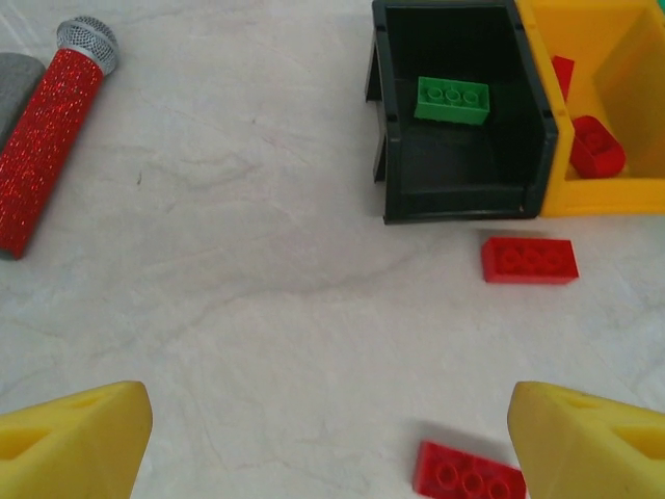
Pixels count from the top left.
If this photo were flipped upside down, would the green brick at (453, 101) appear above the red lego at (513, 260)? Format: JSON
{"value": "no"}
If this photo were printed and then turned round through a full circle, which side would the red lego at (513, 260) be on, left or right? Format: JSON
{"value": "right"}
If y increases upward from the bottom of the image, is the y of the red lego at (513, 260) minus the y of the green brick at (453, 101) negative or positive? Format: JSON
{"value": "negative"}
